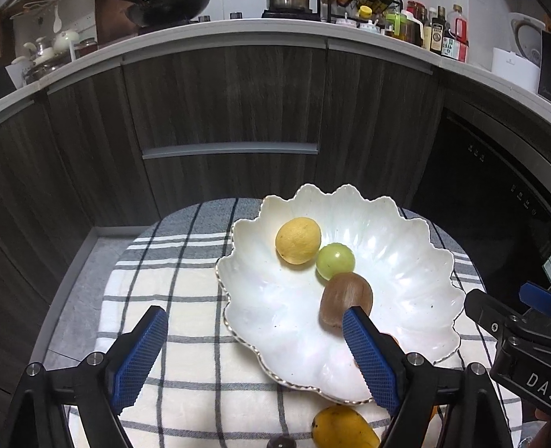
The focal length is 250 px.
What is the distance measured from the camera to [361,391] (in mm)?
170

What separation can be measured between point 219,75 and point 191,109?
0.448 ft

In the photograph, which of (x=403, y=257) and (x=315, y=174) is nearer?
(x=403, y=257)

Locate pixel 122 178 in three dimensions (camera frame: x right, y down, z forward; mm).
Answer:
(-557, -181, 773)

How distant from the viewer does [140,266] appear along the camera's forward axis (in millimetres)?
309

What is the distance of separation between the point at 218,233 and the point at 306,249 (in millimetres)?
148

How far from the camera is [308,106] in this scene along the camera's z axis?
26.19 inches

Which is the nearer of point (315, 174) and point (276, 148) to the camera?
point (276, 148)

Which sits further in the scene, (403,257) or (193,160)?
(193,160)

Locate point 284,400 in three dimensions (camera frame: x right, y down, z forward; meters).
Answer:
(0.012, 0.172, 0.196)

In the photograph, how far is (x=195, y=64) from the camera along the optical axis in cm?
55.7

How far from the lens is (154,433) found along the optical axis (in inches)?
5.94

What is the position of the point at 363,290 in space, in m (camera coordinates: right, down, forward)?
(0.094, 0.068, 0.241)

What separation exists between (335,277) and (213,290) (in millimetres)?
149

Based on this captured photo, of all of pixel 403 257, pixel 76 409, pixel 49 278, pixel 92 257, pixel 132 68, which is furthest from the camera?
pixel 92 257

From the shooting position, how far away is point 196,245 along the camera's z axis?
0.35m

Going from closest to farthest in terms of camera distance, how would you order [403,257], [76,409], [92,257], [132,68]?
[76,409]
[403,257]
[132,68]
[92,257]

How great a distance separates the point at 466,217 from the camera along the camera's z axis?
554mm

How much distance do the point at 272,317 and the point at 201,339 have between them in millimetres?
83

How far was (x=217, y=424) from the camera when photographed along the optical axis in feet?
0.56

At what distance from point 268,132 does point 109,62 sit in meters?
0.56

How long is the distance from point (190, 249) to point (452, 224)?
28.76 inches

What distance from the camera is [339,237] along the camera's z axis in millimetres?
349
